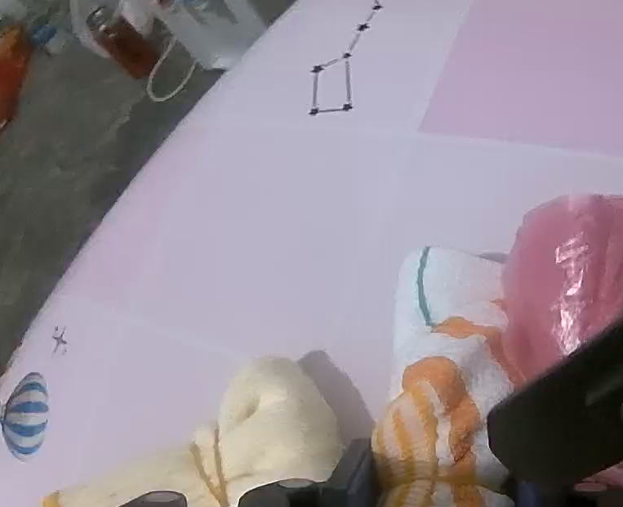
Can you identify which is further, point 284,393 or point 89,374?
point 89,374

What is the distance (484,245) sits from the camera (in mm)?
192

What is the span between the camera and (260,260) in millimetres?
234

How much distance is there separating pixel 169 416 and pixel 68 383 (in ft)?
0.224

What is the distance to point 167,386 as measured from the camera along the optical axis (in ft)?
0.754

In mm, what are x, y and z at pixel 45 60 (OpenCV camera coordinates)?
(-804, -566, 1631)

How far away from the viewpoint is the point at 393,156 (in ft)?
0.741

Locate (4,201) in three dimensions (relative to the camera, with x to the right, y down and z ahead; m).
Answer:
(-0.760, -0.140, 1.370)

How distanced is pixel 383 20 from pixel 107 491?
22.1 centimetres

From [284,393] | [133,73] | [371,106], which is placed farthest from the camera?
[133,73]

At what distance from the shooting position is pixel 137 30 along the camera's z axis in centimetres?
123.1

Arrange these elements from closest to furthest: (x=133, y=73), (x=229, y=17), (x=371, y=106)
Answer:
(x=371, y=106) < (x=229, y=17) < (x=133, y=73)

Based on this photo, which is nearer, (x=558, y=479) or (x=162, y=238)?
(x=558, y=479)

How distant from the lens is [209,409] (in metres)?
0.216

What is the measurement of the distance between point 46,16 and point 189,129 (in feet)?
5.726

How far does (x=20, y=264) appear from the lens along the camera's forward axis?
120.6 cm

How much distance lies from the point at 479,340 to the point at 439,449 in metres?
0.029

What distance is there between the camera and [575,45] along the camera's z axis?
0.698 ft

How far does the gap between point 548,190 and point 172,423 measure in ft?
0.517

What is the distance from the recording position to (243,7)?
88.9cm

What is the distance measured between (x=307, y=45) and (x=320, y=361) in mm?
156

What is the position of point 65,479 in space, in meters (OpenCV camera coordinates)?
(-0.110, 0.092, 0.237)

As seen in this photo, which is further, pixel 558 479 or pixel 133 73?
pixel 133 73
